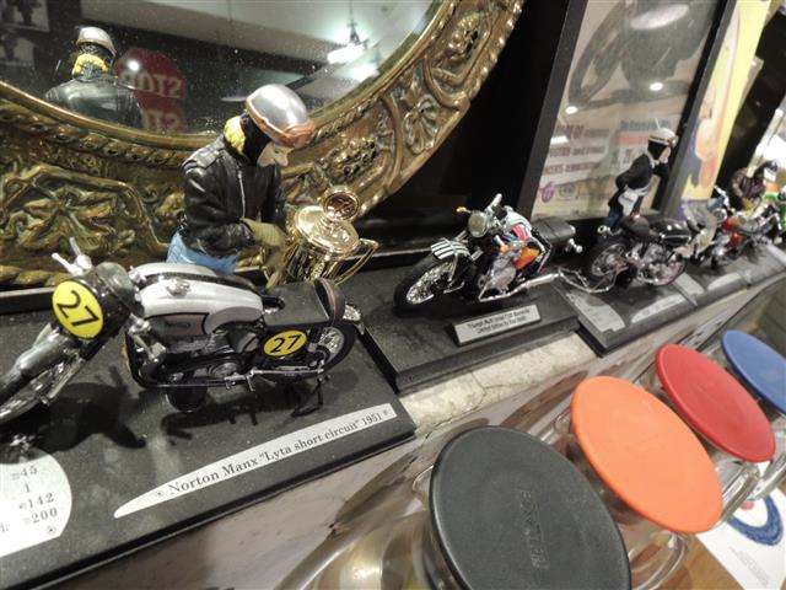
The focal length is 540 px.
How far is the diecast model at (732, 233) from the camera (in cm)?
69.6
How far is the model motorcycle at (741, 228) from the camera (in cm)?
69.6
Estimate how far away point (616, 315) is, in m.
0.56
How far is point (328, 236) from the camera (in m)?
0.29
